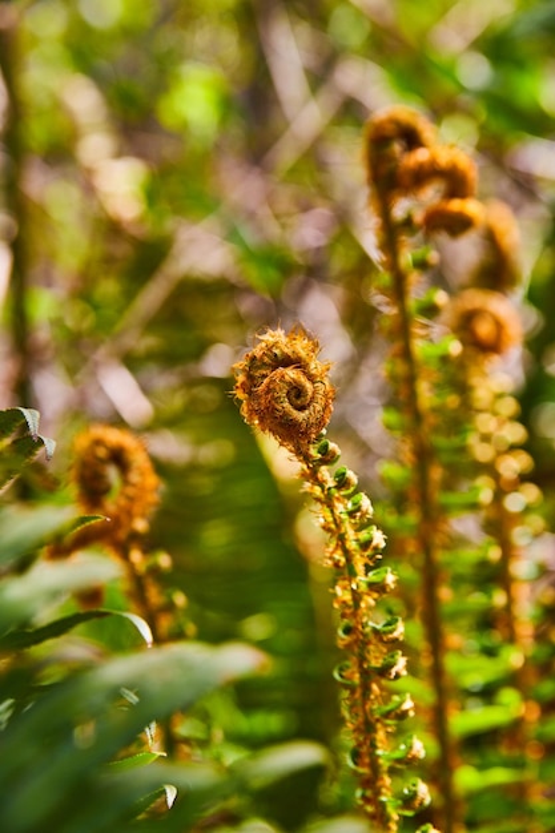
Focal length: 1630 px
Going straight from the fern stem at [360, 658] to the golden brown spiral at [285, 387] covers 0.071 metres.
The Euclidean distance from the young fern shoot at [354, 563] to the coiled fiddlehead at [119, 512] measures 0.098 metres.
The span of the golden brown spiral at [285, 387] from edge to edge is 0.029 metres.
Looking at the fern stem at [360, 658] and the coiled fiddlehead at [119, 512], the camera sits closer to the fern stem.
